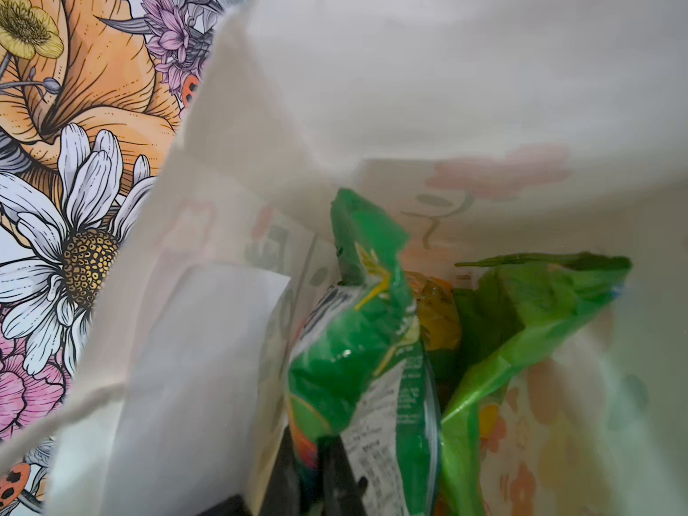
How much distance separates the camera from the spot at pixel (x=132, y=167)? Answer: about 395 millimeters
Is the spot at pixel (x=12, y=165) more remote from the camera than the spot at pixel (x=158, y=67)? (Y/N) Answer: N
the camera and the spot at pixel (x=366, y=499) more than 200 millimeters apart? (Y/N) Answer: N
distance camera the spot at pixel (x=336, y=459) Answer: about 73 millimeters
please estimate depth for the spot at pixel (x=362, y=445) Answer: about 88 millimeters
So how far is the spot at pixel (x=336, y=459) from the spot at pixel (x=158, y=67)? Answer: about 522 millimeters
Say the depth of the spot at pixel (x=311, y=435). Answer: about 73 millimeters
